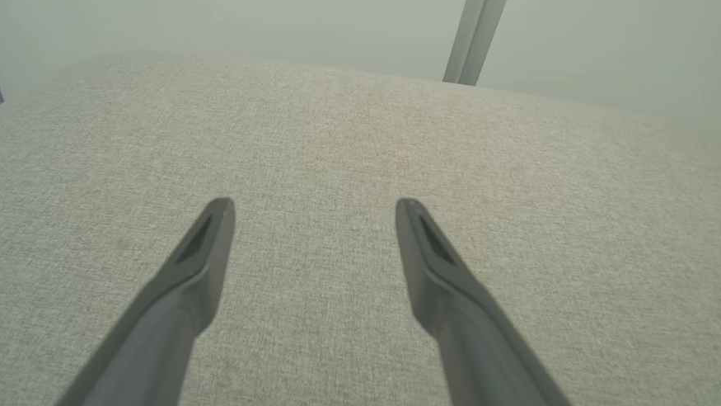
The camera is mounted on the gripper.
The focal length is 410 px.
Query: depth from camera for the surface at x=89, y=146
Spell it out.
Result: Twenty-seven centimetres.
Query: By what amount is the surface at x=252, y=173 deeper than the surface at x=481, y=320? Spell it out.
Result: Twenty centimetres.
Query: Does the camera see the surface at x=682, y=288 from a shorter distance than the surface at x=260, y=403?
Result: No.
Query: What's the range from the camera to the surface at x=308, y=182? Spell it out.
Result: Twenty-seven centimetres.
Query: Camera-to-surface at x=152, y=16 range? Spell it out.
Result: Seventy centimetres.
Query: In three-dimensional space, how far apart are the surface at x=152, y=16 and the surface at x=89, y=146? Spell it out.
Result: Fifty-seven centimetres.
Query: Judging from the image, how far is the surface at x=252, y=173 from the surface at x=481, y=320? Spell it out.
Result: Twenty-two centimetres.
